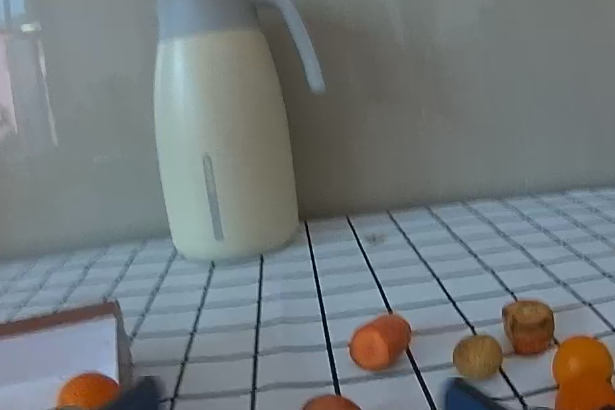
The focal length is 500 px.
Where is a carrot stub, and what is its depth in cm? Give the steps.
Location: (375, 346)
Edge pixels: (353, 360), (409, 324)
Size in pixels = sqrt((409 - 353)^2 + (360 - 324)^2) = 67 px
Physical size: about 3.8 cm
Distance from the camera = focal length * physical size / size in pixels = 500 * 3.8 / 67 = 28.4 cm
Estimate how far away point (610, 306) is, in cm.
30.7
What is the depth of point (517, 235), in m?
0.451
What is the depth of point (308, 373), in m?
0.286
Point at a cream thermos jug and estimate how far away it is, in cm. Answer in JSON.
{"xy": [224, 154], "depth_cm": 42.8}
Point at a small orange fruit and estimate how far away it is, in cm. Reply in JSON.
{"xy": [88, 391], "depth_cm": 21.9}
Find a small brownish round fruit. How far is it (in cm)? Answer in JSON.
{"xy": [478, 355], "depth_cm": 25.0}
